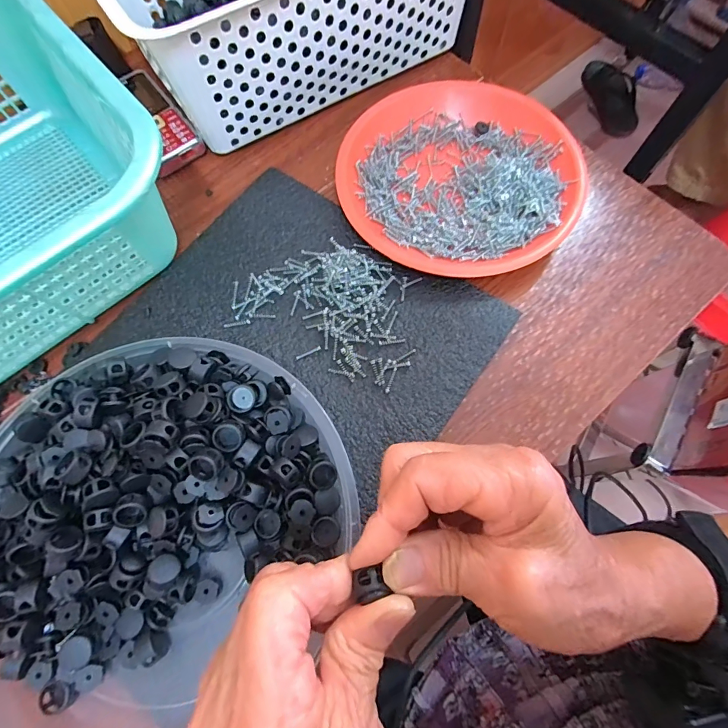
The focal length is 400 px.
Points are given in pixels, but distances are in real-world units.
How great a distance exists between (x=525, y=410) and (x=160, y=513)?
24.6 centimetres

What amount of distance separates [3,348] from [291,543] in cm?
23.8

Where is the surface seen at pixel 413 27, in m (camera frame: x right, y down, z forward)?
(0.044, -0.300, 0.354)

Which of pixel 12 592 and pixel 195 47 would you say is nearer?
pixel 12 592

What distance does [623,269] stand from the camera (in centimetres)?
33.2

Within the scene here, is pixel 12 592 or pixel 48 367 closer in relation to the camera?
pixel 12 592

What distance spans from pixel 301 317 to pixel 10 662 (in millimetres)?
261

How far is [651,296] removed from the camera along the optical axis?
31.8 centimetres

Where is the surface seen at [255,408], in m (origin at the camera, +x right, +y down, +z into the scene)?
(-0.068, 0.028, 0.251)

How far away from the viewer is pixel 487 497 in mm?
146

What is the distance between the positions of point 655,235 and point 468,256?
0.17 meters

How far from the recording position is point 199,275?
0.32m

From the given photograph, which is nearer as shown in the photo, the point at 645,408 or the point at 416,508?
the point at 416,508

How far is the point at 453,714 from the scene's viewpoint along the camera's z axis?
0.911ft

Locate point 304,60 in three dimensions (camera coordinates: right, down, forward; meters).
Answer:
(-0.048, -0.248, 0.325)

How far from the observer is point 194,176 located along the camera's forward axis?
1.197 ft

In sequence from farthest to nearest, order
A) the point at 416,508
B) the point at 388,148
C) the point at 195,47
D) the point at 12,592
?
1. the point at 388,148
2. the point at 195,47
3. the point at 12,592
4. the point at 416,508

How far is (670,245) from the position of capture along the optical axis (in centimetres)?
33.2

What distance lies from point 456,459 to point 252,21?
328mm

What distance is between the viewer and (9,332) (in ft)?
0.87

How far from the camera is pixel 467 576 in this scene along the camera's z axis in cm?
15.1

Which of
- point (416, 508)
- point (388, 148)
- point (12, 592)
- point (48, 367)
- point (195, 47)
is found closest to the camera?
point (416, 508)

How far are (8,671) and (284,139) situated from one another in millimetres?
434
